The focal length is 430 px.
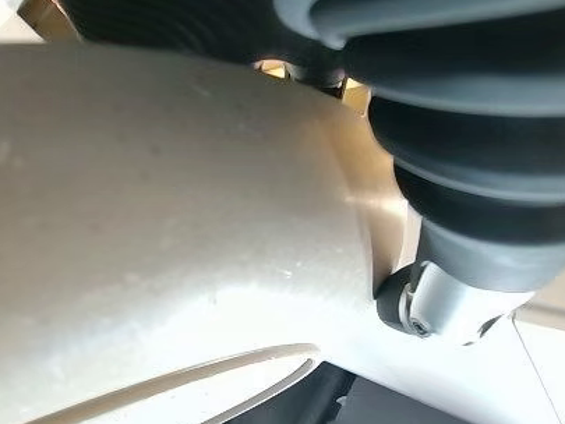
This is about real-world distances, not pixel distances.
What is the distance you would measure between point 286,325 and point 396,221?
38 millimetres

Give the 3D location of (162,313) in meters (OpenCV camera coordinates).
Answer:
(-0.021, 0.018, 0.076)

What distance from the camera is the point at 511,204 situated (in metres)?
0.068

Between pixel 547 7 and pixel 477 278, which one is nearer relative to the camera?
pixel 547 7

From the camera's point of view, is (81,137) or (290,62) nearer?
(81,137)

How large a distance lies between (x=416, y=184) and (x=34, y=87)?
65 mm

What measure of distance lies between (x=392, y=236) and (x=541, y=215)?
0.044 meters

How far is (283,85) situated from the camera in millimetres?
93

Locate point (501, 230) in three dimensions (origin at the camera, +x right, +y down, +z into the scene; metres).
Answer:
(0.035, 0.003, 0.071)

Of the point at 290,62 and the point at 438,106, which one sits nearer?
the point at 438,106

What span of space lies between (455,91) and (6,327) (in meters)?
0.076

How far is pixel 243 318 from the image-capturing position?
3.40 inches

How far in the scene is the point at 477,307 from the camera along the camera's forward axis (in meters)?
0.091

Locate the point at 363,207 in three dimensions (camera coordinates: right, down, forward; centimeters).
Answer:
(1.8, -0.1, 10.1)

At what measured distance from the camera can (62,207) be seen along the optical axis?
7.1cm

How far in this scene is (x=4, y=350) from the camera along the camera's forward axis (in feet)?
0.221

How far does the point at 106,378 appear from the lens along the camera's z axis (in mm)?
72

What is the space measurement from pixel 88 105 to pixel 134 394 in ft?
0.166

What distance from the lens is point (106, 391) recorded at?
73 mm

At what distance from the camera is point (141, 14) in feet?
0.275
